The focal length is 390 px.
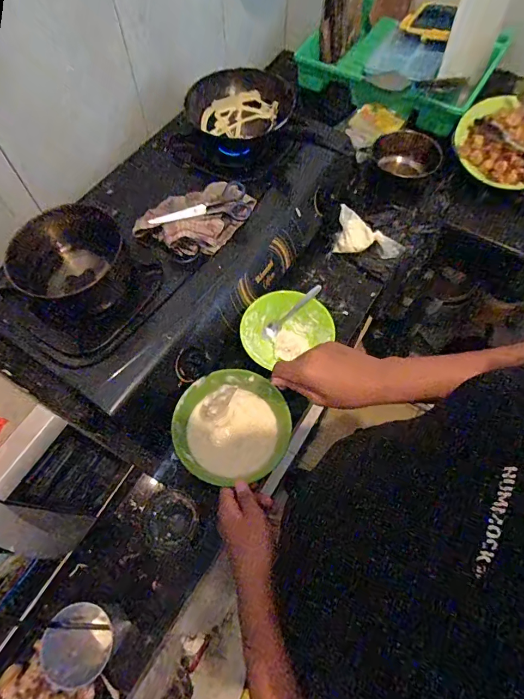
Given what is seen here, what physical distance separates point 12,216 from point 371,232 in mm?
657

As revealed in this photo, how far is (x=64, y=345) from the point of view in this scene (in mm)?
572

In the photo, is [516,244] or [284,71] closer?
[516,244]

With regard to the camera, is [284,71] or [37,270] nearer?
[37,270]

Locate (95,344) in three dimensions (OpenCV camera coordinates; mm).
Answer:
(-254, -7, 585)

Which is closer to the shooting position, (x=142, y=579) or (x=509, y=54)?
(x=142, y=579)

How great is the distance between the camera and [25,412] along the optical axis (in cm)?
36.8

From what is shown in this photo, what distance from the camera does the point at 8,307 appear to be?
593mm

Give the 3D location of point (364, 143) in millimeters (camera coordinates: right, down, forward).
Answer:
(240, -484, 950)

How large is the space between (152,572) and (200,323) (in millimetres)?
380

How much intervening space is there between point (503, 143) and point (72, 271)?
0.87 metres

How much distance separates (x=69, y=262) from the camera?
599 millimetres

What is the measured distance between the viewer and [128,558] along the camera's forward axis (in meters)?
0.56

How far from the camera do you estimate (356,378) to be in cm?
47.4

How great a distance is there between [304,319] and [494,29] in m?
0.90

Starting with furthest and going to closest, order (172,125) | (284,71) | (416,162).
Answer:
(284,71)
(416,162)
(172,125)

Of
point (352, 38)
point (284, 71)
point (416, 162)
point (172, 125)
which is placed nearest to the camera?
point (172, 125)

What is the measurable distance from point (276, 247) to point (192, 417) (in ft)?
1.10

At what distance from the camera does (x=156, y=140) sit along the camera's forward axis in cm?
75.7

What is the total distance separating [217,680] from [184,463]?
0.98m

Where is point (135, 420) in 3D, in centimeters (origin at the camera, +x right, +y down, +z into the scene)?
(-19.2, 10.8, 58.4)

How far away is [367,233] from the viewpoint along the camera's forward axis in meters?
0.79

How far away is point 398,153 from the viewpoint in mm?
907
